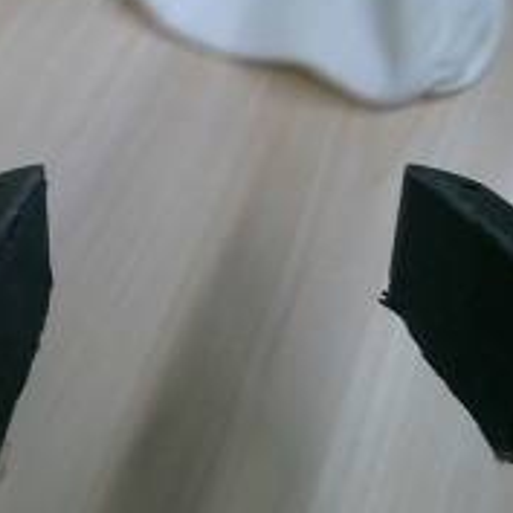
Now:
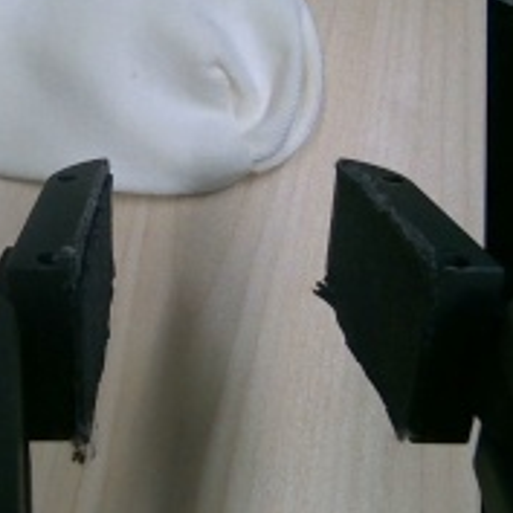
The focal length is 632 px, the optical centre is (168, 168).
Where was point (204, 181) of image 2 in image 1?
[403, 85]
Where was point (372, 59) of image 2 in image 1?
out of view
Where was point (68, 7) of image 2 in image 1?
out of view
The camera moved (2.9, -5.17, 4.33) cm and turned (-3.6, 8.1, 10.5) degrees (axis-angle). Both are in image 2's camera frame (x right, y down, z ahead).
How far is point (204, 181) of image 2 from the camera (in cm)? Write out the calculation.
In image 1: (403, 85)
Lens distortion: small
With the camera's turn undone = (403, 85) rotated by (3.6, -8.1, -10.5) degrees = (287, 16)
Parallax in y = 16 - 181 = -165 px
Pixels from centre = 16 - 168 = -152 px
Depth = (focal length * move down - pixels from centre * move ahead) / parallax = (632 * (-5.17) - (-152) * 4.33) / (-165) = (-3267.44 - (-658.16)) / (-165) = -2609.28 / (-165) = 15.8 cm
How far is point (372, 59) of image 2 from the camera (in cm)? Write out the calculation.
In image 1: out of view, so can't triangulate
Depth by eye: about 17.6 cm
